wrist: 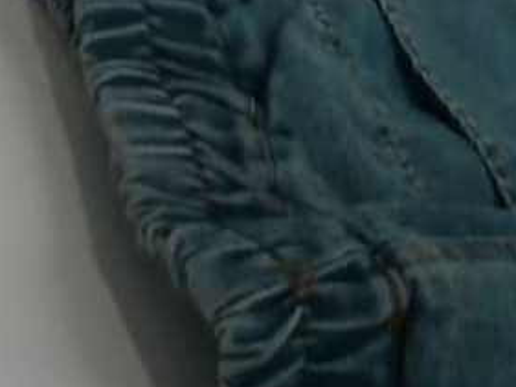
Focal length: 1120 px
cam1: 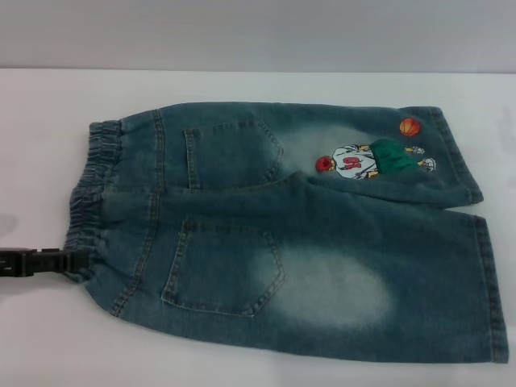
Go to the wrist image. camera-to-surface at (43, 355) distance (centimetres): 26.3
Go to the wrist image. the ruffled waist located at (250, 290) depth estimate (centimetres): 27.1
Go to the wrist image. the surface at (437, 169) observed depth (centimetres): 37.1
